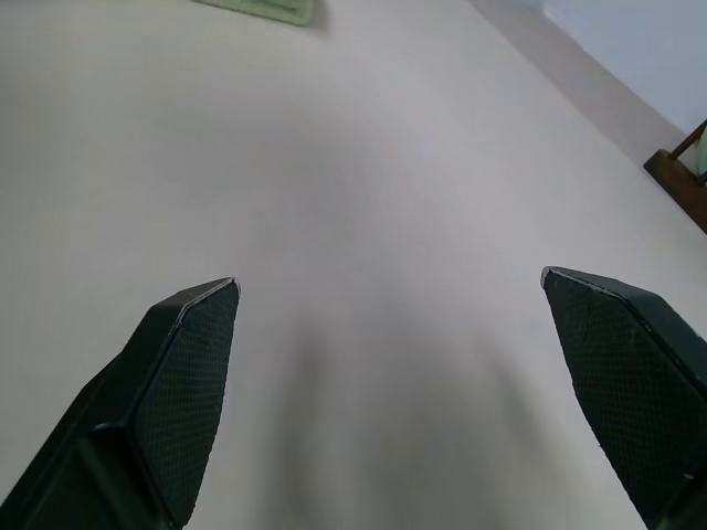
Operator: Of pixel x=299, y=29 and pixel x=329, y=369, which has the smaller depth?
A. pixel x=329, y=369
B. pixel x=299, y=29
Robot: A
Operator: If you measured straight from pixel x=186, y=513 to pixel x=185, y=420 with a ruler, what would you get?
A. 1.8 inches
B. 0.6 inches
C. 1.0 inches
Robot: B
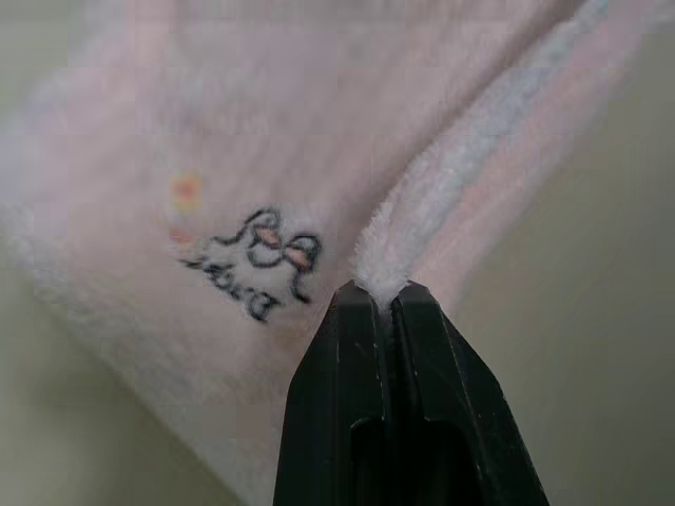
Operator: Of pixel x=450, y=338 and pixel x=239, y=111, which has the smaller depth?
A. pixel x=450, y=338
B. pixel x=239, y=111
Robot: A
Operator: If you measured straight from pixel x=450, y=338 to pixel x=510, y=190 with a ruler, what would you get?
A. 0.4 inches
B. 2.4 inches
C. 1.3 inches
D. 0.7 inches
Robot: B
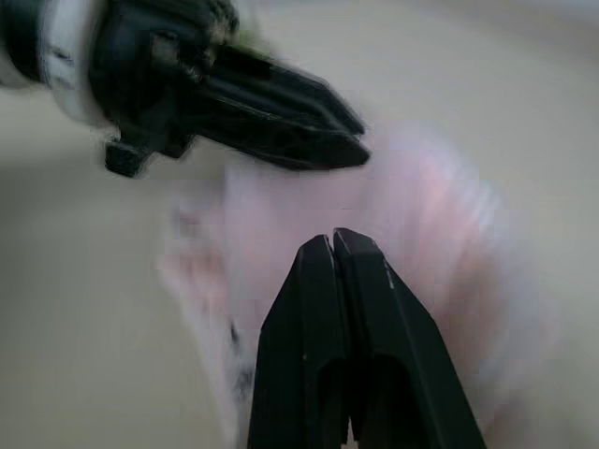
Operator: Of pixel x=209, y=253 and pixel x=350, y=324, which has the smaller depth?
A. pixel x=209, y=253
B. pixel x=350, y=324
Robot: B
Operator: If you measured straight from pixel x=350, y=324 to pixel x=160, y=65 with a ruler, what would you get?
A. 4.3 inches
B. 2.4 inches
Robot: A
